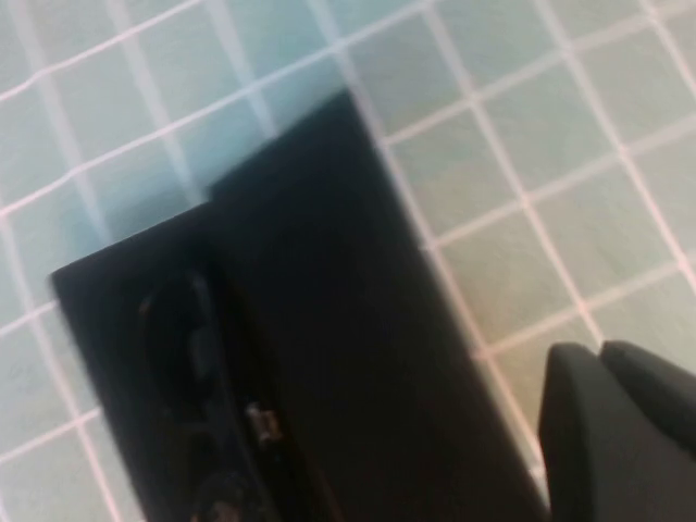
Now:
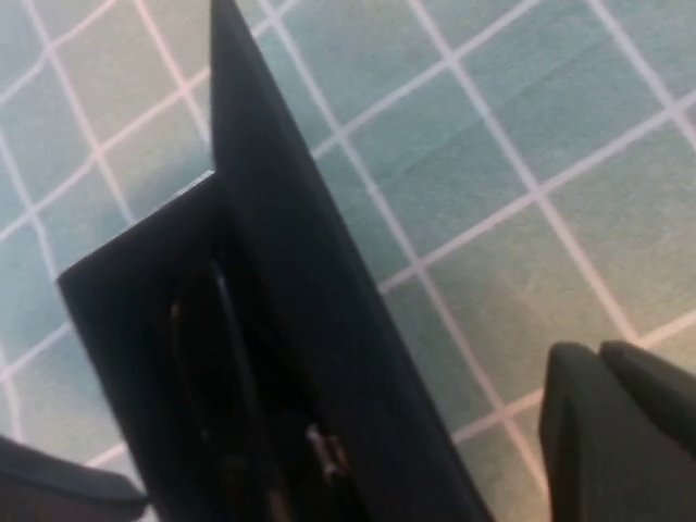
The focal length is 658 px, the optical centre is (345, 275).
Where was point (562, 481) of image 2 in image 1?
on the gripper
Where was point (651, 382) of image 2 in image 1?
on the gripper
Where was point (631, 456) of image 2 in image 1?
on the gripper
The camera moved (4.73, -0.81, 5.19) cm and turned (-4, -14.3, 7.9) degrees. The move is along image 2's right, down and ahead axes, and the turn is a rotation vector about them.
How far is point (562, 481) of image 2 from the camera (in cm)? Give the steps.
Same point in image 1: it moves with the camera, so can't triangulate
Depth by eye ≈ 10.8 cm
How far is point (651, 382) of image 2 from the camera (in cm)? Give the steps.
Same point in image 1: it moves with the camera, so can't triangulate
Depth by eye ≈ 10.0 cm
